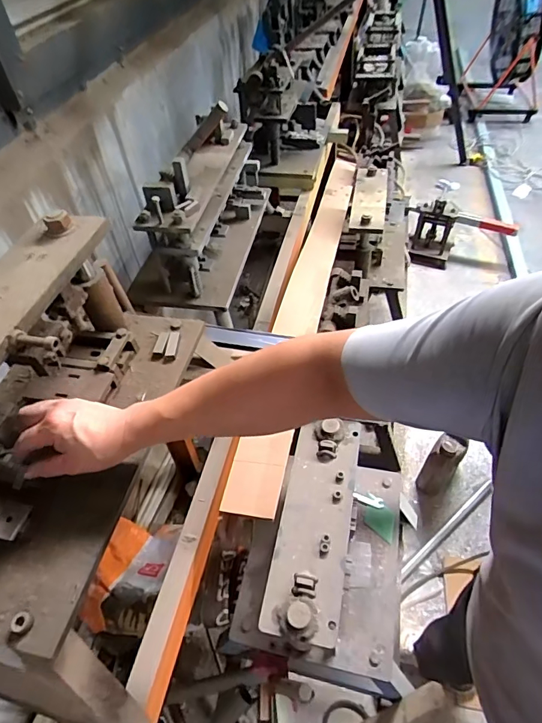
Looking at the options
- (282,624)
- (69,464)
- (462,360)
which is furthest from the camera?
(282,624)

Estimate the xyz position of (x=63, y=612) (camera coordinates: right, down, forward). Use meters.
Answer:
(-0.213, 0.258, 0.453)

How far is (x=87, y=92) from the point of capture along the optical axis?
3.517 ft

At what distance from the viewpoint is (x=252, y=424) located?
0.485m

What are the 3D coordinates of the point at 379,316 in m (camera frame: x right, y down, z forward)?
(0.584, -0.240, 2.365)

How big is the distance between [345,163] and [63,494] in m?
1.942

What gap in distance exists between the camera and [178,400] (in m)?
0.487

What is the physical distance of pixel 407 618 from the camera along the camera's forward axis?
4.508 ft

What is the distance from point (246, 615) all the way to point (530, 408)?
760 mm

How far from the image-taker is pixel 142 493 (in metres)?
1.475

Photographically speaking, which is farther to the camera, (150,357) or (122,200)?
(122,200)

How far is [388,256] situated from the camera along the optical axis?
1571mm

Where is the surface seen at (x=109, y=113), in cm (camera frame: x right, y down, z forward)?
(-41.5, -63.7, 113.2)

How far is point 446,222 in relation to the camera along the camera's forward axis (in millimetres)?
2457

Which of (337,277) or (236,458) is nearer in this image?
(236,458)

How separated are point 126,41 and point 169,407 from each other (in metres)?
1.203

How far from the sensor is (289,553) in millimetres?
731

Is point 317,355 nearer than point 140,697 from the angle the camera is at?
Yes

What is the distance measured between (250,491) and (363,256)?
1.045m

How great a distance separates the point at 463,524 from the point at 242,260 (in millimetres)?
1232

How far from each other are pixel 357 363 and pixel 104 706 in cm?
48.3

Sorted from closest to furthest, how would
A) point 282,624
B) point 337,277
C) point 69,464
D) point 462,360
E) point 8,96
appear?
point 462,360, point 69,464, point 282,624, point 8,96, point 337,277

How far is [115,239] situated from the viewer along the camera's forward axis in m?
1.166
